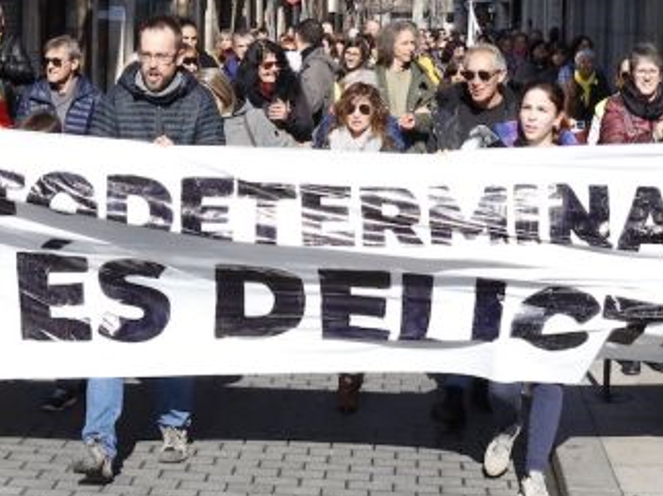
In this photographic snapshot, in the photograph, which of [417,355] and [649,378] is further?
[649,378]

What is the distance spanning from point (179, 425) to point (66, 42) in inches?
101

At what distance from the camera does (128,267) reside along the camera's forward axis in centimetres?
680

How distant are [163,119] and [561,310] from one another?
6.22 feet

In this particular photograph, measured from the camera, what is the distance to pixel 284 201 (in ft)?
22.3

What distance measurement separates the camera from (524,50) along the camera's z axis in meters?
23.7

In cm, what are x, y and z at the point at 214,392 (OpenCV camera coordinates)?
(-61, 76, 872)

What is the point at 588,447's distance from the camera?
24.3ft

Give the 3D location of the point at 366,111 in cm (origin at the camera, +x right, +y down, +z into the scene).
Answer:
(17, -65, 789)

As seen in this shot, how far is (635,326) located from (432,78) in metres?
9.49

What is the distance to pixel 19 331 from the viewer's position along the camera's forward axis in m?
6.76

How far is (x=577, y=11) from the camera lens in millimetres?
30588

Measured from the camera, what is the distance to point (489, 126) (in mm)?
7779

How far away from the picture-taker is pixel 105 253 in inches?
268

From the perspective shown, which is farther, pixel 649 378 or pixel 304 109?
pixel 304 109

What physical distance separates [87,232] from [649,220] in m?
2.27

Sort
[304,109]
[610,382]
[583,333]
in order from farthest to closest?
[304,109]
[610,382]
[583,333]

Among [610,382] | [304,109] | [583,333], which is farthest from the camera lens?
[304,109]

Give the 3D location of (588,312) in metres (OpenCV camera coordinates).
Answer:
(1.02, 0.26, 6.62)

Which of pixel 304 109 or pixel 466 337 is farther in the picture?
pixel 304 109

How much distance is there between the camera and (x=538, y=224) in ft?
21.9

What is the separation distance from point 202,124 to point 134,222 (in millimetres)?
645

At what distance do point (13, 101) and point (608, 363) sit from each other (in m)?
3.90
